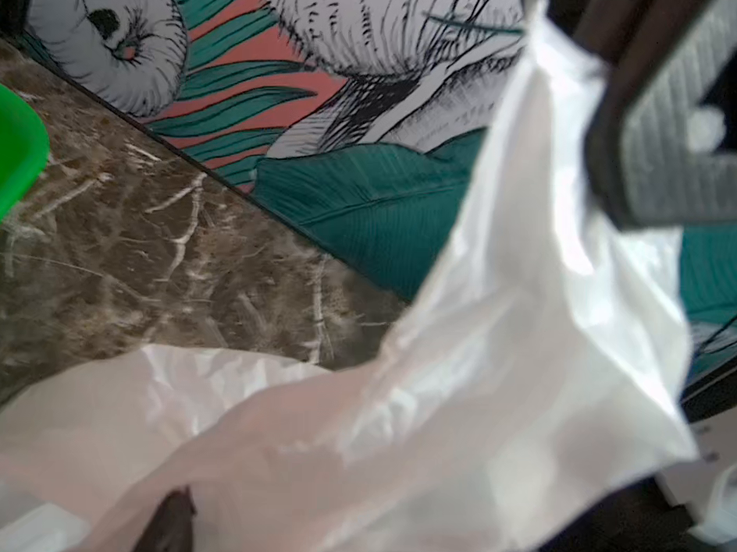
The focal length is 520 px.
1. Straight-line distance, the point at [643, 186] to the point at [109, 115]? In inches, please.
roughly 24.6in
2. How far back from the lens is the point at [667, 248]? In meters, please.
I'd say 0.089m.
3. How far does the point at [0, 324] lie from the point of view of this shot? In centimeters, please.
About 35.2cm from the camera.
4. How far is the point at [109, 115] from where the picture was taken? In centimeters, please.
Somewhere near 56.8cm.
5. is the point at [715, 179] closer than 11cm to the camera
yes
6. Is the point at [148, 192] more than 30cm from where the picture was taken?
yes
